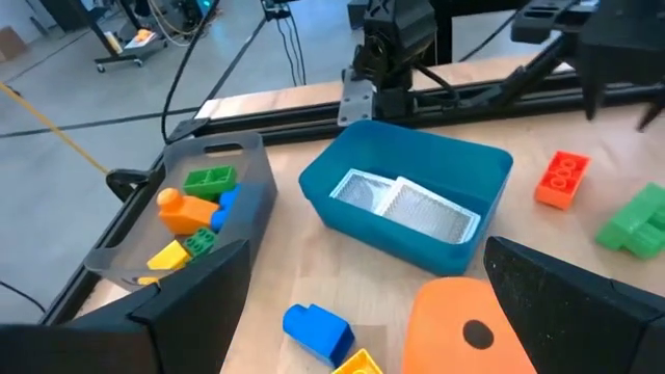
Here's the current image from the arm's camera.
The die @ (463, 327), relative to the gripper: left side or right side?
Right

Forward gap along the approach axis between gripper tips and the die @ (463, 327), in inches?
2.6 inches

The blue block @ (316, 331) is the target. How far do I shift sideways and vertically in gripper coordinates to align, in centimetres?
Left 2.6 centimetres, then down 14.5 centimetres

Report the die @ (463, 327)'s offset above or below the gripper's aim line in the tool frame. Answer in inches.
Down 3.6 inches

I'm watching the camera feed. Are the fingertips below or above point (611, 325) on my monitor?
Above

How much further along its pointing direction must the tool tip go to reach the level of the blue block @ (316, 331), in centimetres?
12.0 centimetres

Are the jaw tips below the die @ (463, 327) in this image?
No

